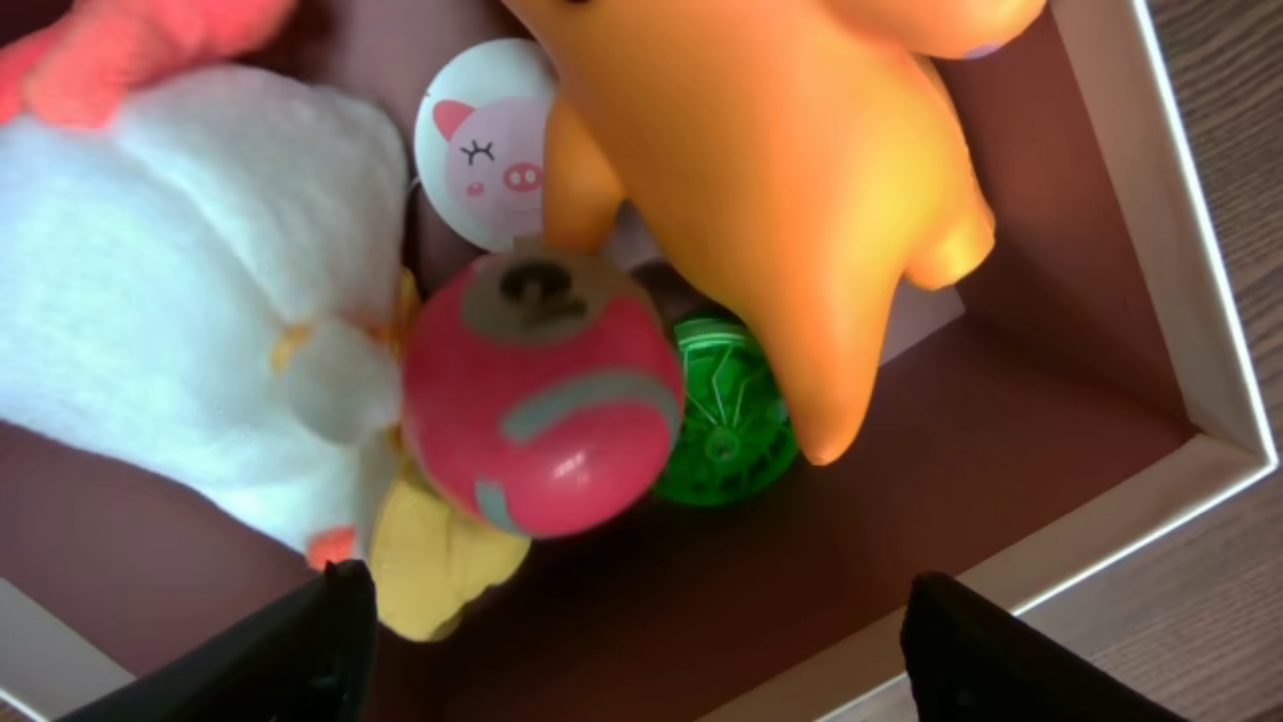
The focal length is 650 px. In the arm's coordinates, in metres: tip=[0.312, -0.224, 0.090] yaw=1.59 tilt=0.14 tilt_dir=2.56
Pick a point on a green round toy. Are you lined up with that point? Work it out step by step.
Green round toy: at (736, 444)
Where the gripper would land: (628, 497)
Error right in the picture: about 0.031 m
Error up in the picture: about -0.014 m, after correcting for the viewing angle (in raw pixels, the point is above the landing spot)
Picture right, in the arm's axes = (cos(yaw), sin(yaw)) = (cos(1.59), sin(1.59)) = (-0.019, 1.000)
Picture up, in the arm's axes = (-sin(yaw), cos(yaw)) = (-1.000, -0.019)
Move = error right * picture right + error up * picture up = 0.031 * (-0.019, 1.000) + (-0.014) * (-1.000, -0.019) = (0.013, 0.031) m
Target = tip + move = (0.312, -0.224) + (0.013, 0.031) = (0.325, -0.193) m
Distance to move = sqrt(0.013^2 + 0.031^2) = 0.034 m
Lined up (within 0.02 m)? 0.034 >= 0.02, so no
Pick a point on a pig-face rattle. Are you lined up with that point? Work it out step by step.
Pig-face rattle: at (546, 400)
Where the gripper would land: (628, 497)
Error right in the picture: about -0.015 m
Error up in the picture: about 0.019 m
Picture right, in the arm's axes = (cos(yaw), sin(yaw)) = (cos(1.59), sin(1.59)) = (-0.019, 1.000)
Picture up, in the arm's axes = (-sin(yaw), cos(yaw)) = (-1.000, -0.019)
Move = error right * picture right + error up * picture up = -0.015 * (-0.019, 1.000) + 0.019 * (-1.000, -0.019) = (-0.019, -0.015) m
Target = tip + move = (0.312, -0.224) + (-0.019, -0.015) = (0.293, -0.239) m
Distance to move = sqrt((-0.019)^2 + (-0.015)^2) = 0.024 m
Lined up (within 0.02 m)? 0.024 >= 0.02, so no
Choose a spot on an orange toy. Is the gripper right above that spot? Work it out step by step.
Orange toy: at (750, 117)
Where the gripper would land: (628, 497)
Error right in the picture: about 0.020 m
Error up in the picture: about 0.066 m
Picture right, in the arm's axes = (cos(yaw), sin(yaw)) = (cos(1.59), sin(1.59)) = (-0.019, 1.000)
Picture up, in the arm's axes = (-sin(yaw), cos(yaw)) = (-1.000, -0.019)
Move = error right * picture right + error up * picture up = 0.020 * (-0.019, 1.000) + 0.066 * (-1.000, -0.019) = (-0.066, 0.019) m
Target = tip + move = (0.312, -0.224) + (-0.066, 0.019) = (0.246, -0.205) m
Distance to move = sqrt((-0.066)^2 + 0.019^2) = 0.069 m
Lined up (within 0.02 m)? 0.069 >= 0.02, so no
